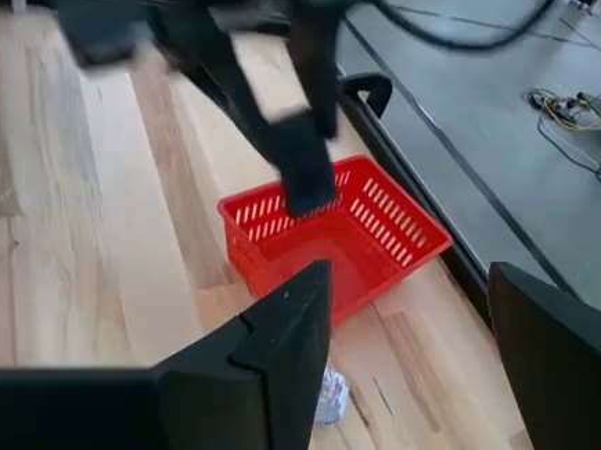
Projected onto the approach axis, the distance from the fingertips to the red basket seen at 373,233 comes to 27.8cm.
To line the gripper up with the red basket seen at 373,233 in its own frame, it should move 0.7cm left and 11.5cm down.
